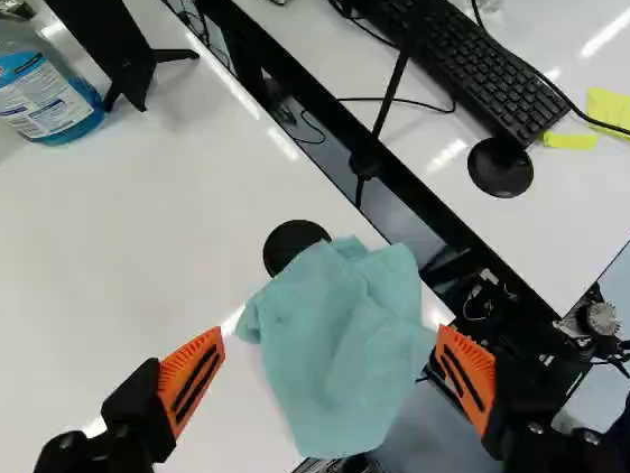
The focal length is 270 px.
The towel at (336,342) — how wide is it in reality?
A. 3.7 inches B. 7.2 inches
B. 7.2 inches
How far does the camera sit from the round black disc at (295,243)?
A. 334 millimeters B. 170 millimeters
A. 334 millimeters
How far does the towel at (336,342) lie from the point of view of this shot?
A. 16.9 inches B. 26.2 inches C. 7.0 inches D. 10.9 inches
D. 10.9 inches
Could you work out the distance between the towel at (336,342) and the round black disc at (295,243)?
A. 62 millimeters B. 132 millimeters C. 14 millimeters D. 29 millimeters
B. 132 millimeters
